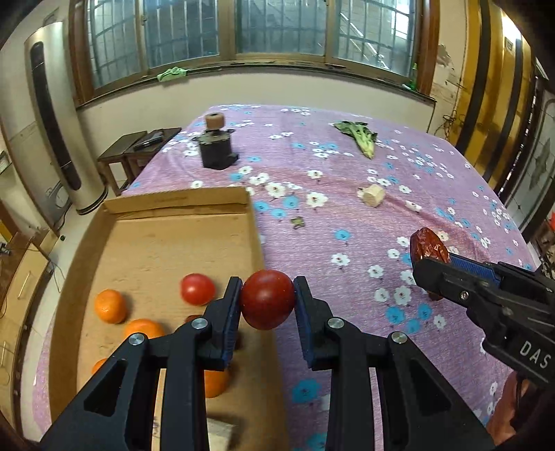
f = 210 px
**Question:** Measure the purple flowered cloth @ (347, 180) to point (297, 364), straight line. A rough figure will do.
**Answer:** Roughly 26 cm

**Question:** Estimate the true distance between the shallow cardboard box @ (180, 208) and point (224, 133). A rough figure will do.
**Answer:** Roughly 16 cm

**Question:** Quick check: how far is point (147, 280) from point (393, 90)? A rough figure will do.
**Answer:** Roughly 151 cm

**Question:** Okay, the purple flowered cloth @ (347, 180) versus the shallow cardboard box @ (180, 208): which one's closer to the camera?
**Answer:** The shallow cardboard box

